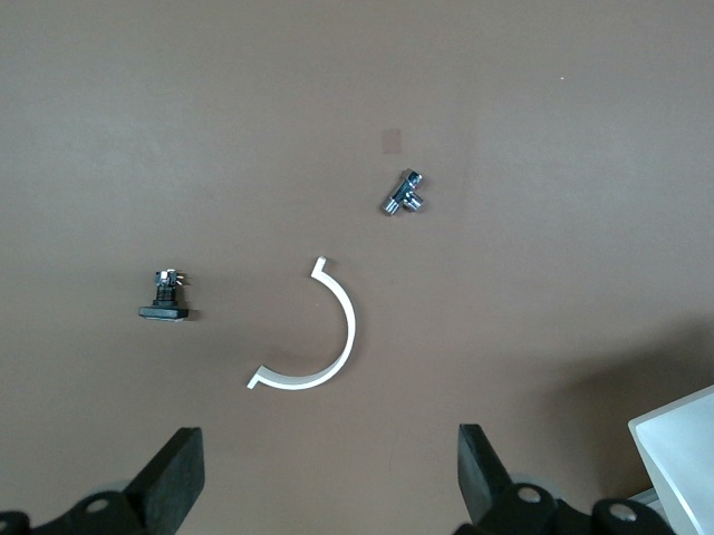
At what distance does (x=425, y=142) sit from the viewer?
1.714 feet

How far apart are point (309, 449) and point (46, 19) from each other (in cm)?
63.5

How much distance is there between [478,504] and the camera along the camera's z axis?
124mm

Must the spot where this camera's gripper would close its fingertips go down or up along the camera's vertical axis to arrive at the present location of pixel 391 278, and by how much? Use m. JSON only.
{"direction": "up", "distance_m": 0.055}

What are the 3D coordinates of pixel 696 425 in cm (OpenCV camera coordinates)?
(31.7, 14.4, 40.4)

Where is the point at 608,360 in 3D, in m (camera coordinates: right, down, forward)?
(0.318, 0.113, 0.550)

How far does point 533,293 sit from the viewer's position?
54.3 centimetres

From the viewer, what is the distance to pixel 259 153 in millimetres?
533

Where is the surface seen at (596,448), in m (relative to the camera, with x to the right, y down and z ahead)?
(0.312, 0.234, 0.568)

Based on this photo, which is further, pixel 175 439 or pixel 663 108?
pixel 663 108

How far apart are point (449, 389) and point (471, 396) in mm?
31

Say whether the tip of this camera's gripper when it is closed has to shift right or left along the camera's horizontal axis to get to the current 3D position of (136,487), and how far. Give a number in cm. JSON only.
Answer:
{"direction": "left", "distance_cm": 5.0}

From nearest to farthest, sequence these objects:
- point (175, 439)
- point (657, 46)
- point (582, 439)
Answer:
point (175, 439) → point (657, 46) → point (582, 439)

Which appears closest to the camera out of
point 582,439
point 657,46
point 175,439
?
point 175,439

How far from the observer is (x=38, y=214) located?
55.7 centimetres

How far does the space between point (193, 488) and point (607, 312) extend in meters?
0.543

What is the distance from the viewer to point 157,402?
58.7 centimetres

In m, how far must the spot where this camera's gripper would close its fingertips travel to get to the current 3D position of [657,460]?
0.394

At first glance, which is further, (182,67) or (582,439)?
(582,439)

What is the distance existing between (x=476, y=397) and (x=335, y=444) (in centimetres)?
20.0

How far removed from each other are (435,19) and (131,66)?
0.372m

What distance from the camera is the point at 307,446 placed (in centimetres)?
58.6

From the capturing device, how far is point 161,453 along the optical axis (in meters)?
0.130

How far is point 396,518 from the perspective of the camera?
59.6cm

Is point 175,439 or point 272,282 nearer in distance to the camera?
point 175,439

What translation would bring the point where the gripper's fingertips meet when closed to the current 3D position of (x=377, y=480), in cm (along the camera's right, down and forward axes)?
(3.4, 22.4, 42.5)

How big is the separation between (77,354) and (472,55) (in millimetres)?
639
